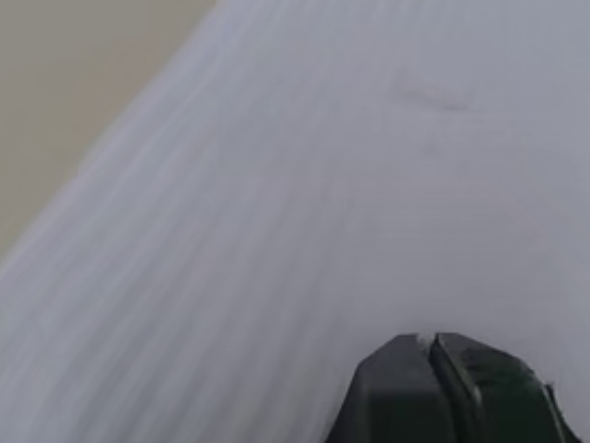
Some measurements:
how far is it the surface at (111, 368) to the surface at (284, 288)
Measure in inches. Roughly 0.8 in
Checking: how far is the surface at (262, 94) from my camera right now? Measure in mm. Roughly 119 mm
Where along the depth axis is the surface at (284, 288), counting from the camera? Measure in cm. Roughly 10.0 cm
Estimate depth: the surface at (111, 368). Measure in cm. Roughly 9.2 cm
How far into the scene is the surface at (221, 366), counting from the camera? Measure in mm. Roughly 93 mm
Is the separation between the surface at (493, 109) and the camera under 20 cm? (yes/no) Yes
